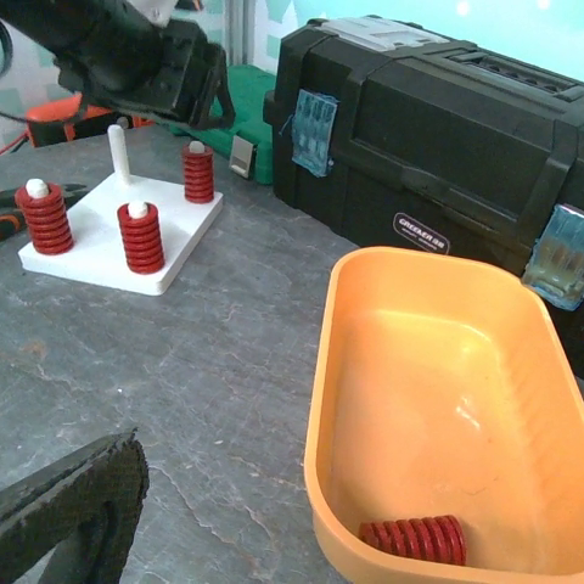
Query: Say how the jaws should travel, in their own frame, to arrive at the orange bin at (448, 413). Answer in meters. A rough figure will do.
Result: 0.07 right, 0.16 down, 0.20 forward
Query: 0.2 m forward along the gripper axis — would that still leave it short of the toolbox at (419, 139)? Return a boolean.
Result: true
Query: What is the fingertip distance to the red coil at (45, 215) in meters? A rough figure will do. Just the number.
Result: 0.37
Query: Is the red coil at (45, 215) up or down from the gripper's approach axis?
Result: down
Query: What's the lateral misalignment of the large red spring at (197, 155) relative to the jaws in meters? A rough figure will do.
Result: 0.15 left
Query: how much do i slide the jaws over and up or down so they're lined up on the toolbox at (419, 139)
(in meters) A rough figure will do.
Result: 0.05 right, 0.01 up
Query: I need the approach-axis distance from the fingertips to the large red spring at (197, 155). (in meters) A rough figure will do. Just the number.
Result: 0.38
